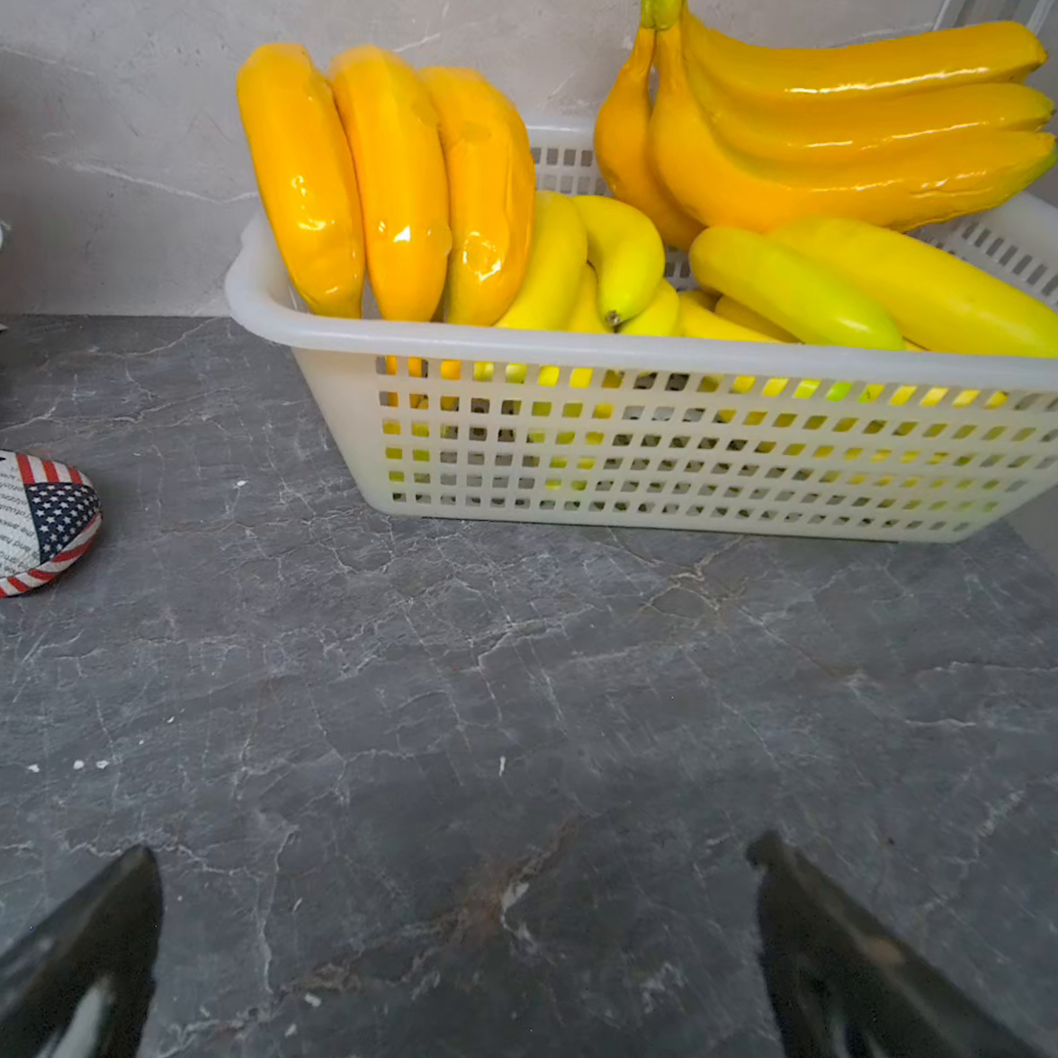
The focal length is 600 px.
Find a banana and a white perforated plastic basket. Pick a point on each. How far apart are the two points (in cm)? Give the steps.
Banana: pixel (301, 161), depth ≈ 19.7 cm
White perforated plastic basket: pixel (488, 424), depth ≈ 21.4 cm
Offset across the image ≈ 9.8 cm
Depth offset = 21.4 − 19.7 = 1.7 cm
Straight-line distance = √(offset across the image² + depth offset²) = √(9.8² + 1.7²) = 9.9 cm
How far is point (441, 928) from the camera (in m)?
0.165
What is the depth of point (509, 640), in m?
0.229
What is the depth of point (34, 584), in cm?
22.3
